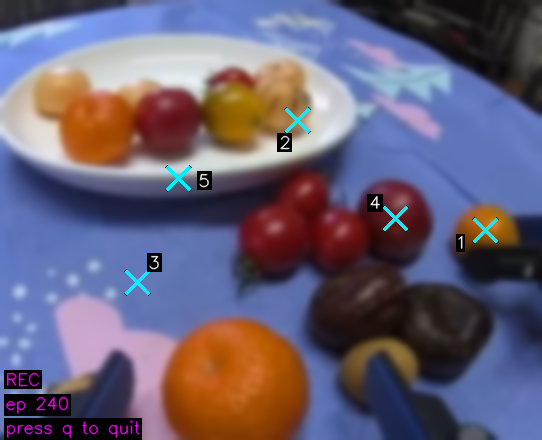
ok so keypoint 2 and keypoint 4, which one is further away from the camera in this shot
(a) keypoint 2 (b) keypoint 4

(a) keypoint 2

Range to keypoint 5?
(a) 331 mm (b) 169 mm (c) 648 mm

(b) 169 mm

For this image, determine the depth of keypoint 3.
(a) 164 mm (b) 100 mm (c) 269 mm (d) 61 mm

(a) 164 mm

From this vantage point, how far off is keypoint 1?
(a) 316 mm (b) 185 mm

(b) 185 mm

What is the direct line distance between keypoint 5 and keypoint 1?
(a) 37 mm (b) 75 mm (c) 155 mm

(c) 155 mm

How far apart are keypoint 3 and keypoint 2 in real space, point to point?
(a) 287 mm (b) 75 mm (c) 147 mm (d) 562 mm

(c) 147 mm

